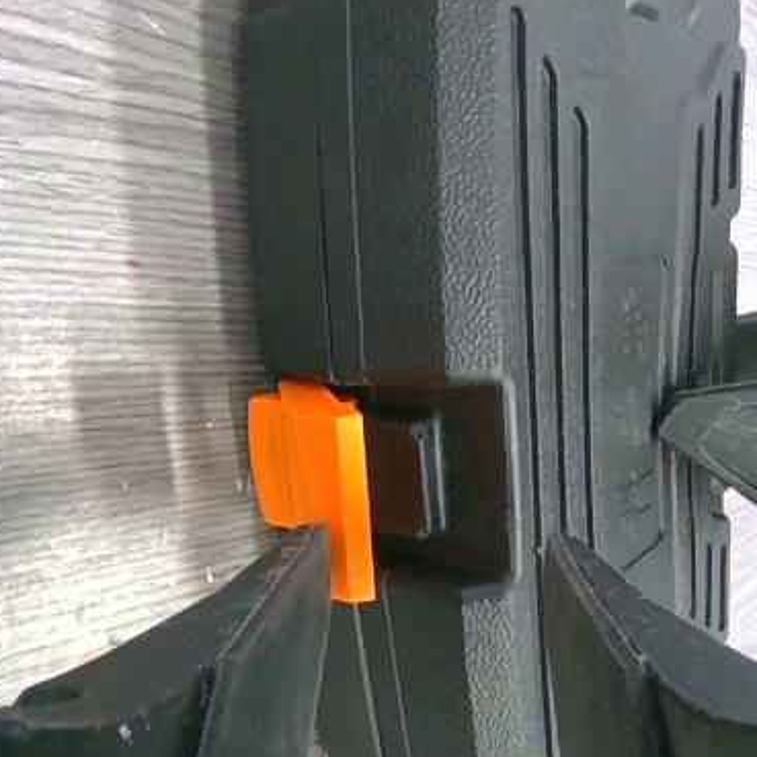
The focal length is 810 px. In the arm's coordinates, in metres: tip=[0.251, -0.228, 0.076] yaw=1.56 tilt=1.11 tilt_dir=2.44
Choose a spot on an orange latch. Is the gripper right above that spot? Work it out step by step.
Orange latch: pixel (306, 431)
Spot straight below the gripper: (361, 532)
Error right in the image ~ -0.008 m
Error up in the image ~ 0.020 m
Image right, in the arm's axes = (cos(yaw), sin(yaw)) = (cos(1.56), sin(1.56)) = (0.011, 1.000)
Image up, in the arm's axes = (-sin(yaw), cos(yaw)) = (-1.000, 0.011)
Move = error right * image right + error up * image up = -0.008 * (0.011, 1.000) + 0.020 * (-1.000, 0.011) = (-0.020, -0.008) m
New position = tip + move = (0.251, -0.228) + (-0.020, -0.008) = (0.231, -0.236) m
Length of the move = sqrt((-0.020)**2 + (-0.008)**2) = 0.022 m
Lined up (within 0.02 m)? 0.022 >= 0.02, so no
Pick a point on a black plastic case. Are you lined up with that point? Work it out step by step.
Black plastic case: pixel (493, 148)
Spot straight below the gripper: (361, 532)
Error right in the image ~ 0.009 m
Error up in the image ~ 0.072 m
Image right, in the arm's axes = (cos(yaw), sin(yaw)) = (cos(1.56), sin(1.56)) = (0.011, 1.000)
Image up, in the arm's axes = (-sin(yaw), cos(yaw)) = (-1.000, 0.011)
Move = error right * image right + error up * image up = 0.009 * (0.011, 1.000) + 0.072 * (-1.000, 0.011) = (-0.072, 0.010) m
New position = tip + move = (0.251, -0.228) + (-0.072, 0.010) = (0.179, -0.218) m
Length of the move = sqrt((-0.072)**2 + 0.010**2) = 0.073 m
Lined up (within 0.02 m)? 0.073 >= 0.02, so no
